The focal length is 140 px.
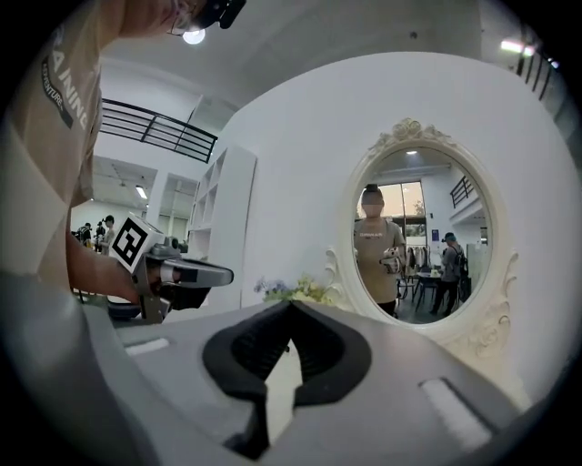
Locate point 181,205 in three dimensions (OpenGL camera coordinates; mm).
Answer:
(-3113, 742, -3215)

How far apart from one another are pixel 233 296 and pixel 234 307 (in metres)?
0.088

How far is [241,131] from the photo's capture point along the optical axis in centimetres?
152.0

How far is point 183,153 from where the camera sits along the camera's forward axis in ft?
7.918

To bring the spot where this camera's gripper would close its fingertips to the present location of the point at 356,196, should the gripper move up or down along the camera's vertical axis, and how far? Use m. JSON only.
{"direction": "up", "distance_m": 0.178}

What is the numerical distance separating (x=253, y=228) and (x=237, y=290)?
1.541 ft

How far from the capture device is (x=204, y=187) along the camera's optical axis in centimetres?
128.5

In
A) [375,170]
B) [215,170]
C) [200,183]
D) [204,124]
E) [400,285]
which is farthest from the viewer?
[204,124]

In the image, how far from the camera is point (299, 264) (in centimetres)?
61.1

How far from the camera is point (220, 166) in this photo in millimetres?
1079

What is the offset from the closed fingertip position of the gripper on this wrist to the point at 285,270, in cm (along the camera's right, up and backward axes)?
(-2.9, -14.1, -55.9)

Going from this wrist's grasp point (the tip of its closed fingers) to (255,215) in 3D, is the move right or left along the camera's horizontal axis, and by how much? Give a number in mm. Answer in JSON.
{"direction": "left", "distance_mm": 244}

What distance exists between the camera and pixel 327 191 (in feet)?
1.858

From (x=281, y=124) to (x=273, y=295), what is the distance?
117.2 centimetres

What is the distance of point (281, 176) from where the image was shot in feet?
2.633

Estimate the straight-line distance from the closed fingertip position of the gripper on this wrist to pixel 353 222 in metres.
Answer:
0.417

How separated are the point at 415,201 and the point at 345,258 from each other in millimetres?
307

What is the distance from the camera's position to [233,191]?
0.927 metres

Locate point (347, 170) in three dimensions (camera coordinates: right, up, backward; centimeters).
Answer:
(22.7, 25.0, -51.4)

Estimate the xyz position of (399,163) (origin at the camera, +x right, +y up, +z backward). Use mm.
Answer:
(384, 244, -388)

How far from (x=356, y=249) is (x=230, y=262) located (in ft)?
2.637

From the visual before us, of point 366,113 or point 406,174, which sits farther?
point 366,113

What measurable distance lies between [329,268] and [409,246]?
10.94 inches

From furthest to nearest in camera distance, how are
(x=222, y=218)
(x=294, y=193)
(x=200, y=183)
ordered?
(x=200, y=183), (x=222, y=218), (x=294, y=193)

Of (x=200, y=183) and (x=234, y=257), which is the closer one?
(x=234, y=257)

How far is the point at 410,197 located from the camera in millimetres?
368

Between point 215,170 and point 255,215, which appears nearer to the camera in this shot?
point 255,215
